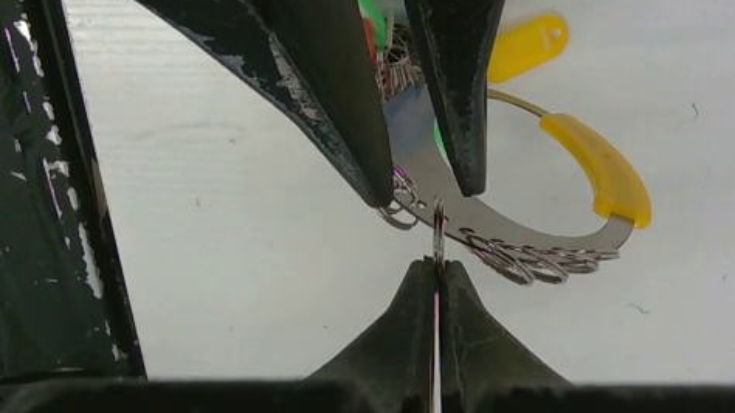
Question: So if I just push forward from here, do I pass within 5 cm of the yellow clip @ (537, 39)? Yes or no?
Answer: no

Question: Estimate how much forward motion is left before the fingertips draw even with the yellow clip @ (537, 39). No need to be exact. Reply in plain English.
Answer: The approach-axis offset between the TCP and the yellow clip @ (537, 39) is 16 cm.

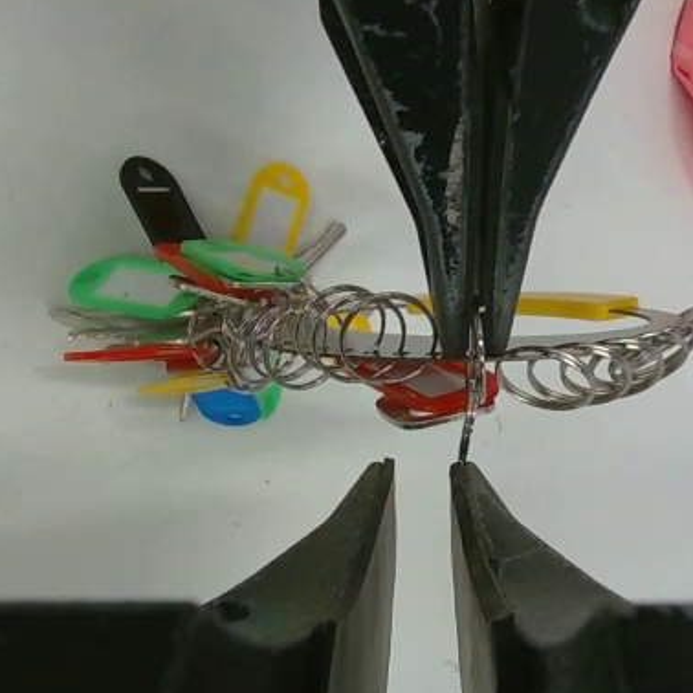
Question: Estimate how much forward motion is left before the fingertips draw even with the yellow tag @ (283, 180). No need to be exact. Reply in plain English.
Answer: The approach-axis offset between the TCP and the yellow tag @ (283, 180) is 15 cm.

